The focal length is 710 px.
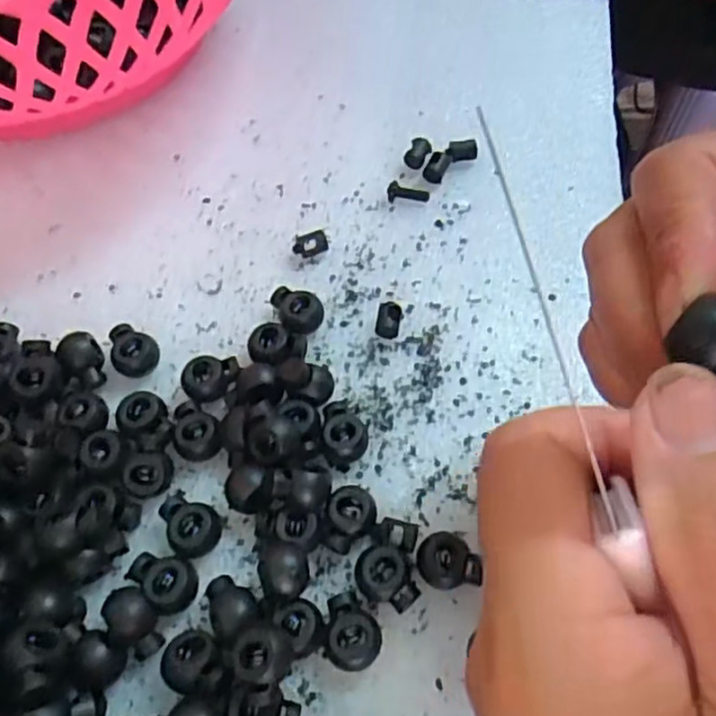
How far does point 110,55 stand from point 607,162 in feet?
0.737

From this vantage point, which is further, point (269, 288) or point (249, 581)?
point (269, 288)

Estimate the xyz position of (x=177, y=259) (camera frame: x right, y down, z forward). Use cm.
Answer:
(-7.9, -4.4, 31.3)

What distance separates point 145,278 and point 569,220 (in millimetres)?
187

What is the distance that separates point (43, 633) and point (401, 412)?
0.445 feet

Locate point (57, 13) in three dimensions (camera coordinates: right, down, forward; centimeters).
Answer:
(-10.8, -12.4, 25.4)

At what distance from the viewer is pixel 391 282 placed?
300 millimetres

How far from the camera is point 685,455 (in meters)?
0.120

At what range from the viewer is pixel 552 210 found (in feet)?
1.024

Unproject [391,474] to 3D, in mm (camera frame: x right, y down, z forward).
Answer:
(12, 42, 260)

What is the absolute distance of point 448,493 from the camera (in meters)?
0.256

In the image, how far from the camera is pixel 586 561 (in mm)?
121

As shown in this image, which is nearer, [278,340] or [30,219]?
[278,340]

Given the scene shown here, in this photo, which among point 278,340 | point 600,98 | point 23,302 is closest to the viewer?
point 278,340

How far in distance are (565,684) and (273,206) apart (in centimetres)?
25.2

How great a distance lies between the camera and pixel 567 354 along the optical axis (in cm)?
27.9

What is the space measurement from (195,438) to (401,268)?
11.1 centimetres

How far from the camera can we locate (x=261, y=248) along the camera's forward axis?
312 mm

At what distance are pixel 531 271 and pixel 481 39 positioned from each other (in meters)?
0.153

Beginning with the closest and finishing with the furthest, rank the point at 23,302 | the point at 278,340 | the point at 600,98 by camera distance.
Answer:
the point at 278,340 < the point at 23,302 < the point at 600,98

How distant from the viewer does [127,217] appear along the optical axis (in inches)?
12.87

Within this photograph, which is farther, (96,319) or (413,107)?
(413,107)

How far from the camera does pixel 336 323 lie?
292 millimetres
